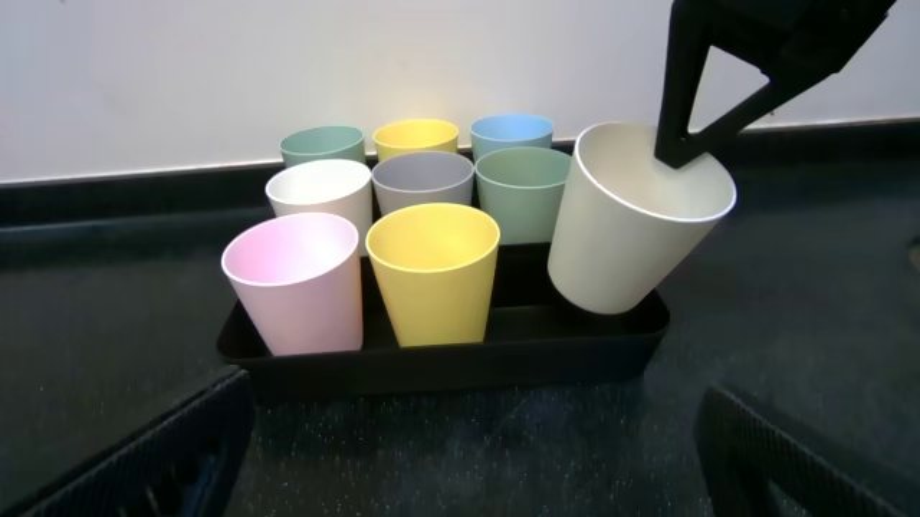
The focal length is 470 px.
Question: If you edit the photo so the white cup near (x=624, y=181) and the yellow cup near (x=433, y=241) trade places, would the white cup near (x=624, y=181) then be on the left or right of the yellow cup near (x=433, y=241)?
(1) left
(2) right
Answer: (1) left

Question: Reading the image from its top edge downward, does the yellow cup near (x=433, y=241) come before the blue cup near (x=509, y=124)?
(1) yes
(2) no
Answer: (2) no

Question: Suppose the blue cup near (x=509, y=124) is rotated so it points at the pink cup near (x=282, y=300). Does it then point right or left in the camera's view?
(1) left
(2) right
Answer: (1) left

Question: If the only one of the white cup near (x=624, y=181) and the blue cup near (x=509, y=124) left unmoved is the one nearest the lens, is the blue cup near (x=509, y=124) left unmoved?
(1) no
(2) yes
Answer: (1) no

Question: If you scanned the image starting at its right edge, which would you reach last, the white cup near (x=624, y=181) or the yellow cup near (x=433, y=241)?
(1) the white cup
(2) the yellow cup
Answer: (2) the yellow cup

